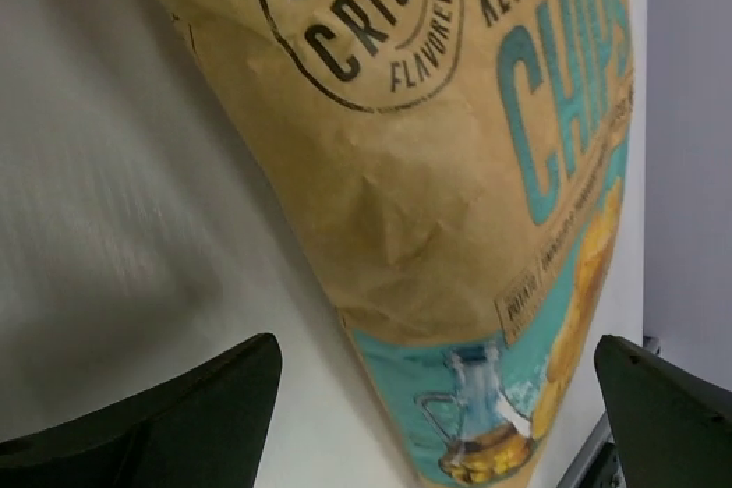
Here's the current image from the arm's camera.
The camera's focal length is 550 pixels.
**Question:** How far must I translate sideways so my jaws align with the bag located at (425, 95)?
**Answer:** 0.3 cm left

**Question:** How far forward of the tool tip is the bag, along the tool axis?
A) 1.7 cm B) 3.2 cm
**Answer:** A

